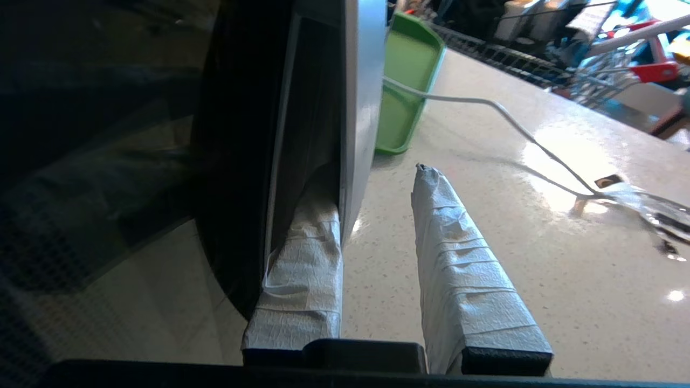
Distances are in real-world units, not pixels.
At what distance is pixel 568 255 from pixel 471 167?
14.0 centimetres

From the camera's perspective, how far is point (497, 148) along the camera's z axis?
0.454 metres

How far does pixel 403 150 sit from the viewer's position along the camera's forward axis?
38.3 cm

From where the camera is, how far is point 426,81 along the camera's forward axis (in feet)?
1.660

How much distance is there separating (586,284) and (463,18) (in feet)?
2.466

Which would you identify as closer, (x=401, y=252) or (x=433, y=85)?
(x=401, y=252)

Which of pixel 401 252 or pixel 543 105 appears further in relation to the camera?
pixel 543 105

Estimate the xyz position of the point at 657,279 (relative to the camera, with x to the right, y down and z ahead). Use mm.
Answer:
(342, 93, 387)

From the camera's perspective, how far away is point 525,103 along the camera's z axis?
0.546 metres

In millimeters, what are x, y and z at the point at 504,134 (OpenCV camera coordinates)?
(211, -84, 477)

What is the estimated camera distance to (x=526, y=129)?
1.646ft

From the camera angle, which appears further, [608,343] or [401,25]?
[401,25]

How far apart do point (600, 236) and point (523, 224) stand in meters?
0.106

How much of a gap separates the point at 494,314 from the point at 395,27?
59.2 centimetres

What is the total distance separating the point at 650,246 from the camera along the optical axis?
0.418 meters

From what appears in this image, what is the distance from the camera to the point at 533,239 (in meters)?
0.374

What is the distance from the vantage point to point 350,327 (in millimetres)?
260

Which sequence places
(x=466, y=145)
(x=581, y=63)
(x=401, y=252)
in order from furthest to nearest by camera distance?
1. (x=581, y=63)
2. (x=466, y=145)
3. (x=401, y=252)

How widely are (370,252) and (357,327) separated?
0.067 metres

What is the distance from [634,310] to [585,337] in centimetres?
8.5

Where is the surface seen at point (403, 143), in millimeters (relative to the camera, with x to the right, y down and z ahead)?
(61, -60, 397)

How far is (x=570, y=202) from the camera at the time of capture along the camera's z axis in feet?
1.403

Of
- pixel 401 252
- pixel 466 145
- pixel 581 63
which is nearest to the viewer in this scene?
pixel 401 252
